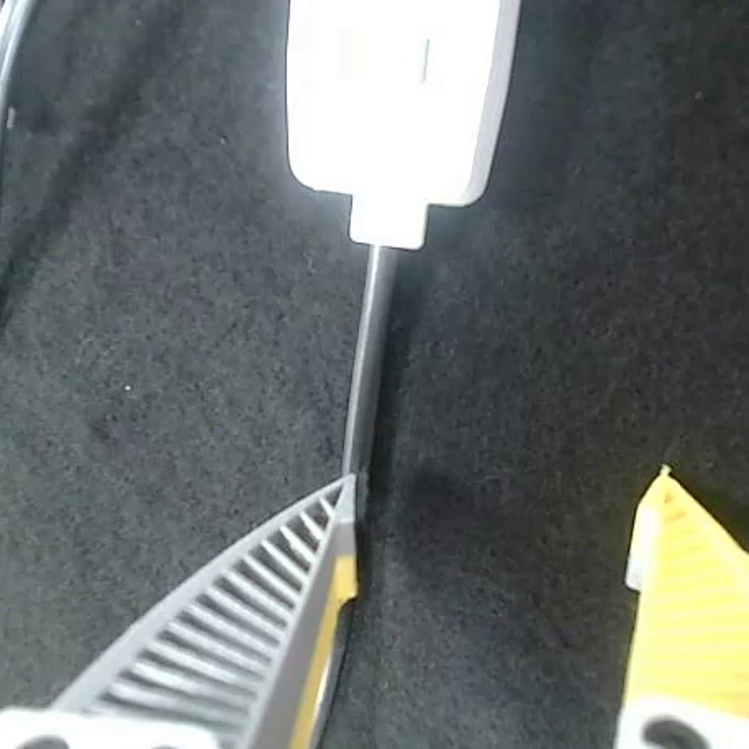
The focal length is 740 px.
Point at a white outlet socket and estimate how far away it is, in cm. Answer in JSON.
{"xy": [395, 90], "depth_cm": 10.6}
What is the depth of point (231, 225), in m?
0.133
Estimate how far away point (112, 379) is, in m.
0.144
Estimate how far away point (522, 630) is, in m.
0.127
